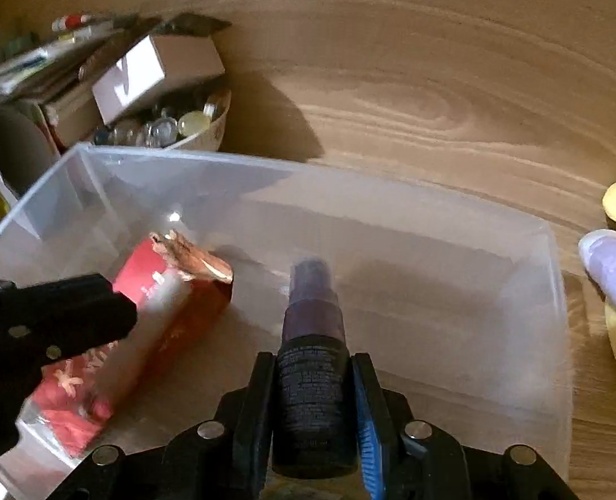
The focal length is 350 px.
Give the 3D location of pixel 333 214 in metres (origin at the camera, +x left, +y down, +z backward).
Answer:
(-0.011, -0.016, -0.154)

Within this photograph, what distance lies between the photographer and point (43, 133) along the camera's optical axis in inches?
7.93

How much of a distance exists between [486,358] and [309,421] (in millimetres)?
113

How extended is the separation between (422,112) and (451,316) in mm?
137

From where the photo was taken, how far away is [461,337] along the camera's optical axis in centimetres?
16.8

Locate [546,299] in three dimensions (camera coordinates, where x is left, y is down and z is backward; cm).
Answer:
(-8.6, 1.6, -10.3)

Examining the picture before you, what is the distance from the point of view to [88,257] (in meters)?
0.194

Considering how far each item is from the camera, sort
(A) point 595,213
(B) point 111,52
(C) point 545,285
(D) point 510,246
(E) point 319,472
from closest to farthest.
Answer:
1. (E) point 319,472
2. (C) point 545,285
3. (D) point 510,246
4. (B) point 111,52
5. (A) point 595,213

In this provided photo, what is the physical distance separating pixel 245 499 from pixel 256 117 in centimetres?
26.5

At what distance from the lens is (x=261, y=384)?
0.303 ft

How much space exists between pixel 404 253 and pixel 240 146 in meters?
0.193

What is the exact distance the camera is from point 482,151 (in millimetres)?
217

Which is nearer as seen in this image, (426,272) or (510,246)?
(510,246)

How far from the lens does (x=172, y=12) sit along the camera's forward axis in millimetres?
215

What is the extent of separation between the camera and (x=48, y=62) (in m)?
0.158

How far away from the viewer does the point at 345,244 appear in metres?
0.166

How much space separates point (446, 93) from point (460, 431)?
0.652ft

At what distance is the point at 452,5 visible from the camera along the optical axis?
0.156m

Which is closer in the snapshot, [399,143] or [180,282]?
[180,282]

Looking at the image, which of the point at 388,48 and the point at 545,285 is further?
the point at 388,48

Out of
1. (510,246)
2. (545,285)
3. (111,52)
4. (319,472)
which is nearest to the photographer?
(319,472)

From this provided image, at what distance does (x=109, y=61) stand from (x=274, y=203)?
158mm

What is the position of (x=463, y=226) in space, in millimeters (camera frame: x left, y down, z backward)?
(-64, -11, -134)
